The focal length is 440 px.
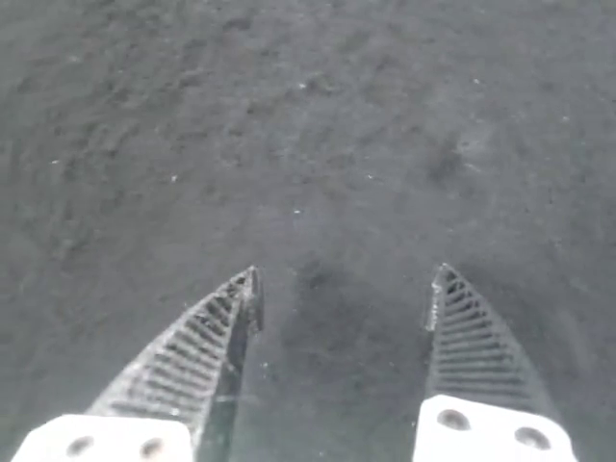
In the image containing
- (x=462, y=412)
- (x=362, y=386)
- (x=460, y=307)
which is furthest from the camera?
(x=362, y=386)

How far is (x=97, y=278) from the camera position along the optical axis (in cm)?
14.3

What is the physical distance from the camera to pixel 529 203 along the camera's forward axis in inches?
5.62

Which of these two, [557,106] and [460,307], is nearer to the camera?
[460,307]

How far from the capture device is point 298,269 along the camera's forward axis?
0.142 meters

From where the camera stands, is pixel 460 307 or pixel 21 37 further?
pixel 21 37

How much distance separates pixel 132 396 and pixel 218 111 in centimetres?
9.5

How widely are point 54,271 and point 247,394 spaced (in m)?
0.074

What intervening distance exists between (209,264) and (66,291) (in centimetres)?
4.7

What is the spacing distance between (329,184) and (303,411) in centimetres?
7.3

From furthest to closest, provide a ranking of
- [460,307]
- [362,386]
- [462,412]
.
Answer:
1. [362,386]
2. [460,307]
3. [462,412]

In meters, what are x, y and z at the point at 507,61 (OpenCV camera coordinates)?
(0.068, -0.054, 0.147)

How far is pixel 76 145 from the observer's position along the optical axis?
146 millimetres

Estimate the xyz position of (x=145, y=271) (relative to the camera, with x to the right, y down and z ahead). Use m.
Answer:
(-0.051, 0.016, 0.143)

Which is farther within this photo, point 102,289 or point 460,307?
point 102,289

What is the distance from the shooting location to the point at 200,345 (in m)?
0.096

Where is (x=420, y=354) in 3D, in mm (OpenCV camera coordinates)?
(37, 41, 139)

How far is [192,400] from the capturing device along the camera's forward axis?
0.083m

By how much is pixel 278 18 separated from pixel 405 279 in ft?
0.318

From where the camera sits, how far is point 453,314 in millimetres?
106

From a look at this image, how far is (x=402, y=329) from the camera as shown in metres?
0.140

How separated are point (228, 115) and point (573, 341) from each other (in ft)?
0.435

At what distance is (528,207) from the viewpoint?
0.143 metres
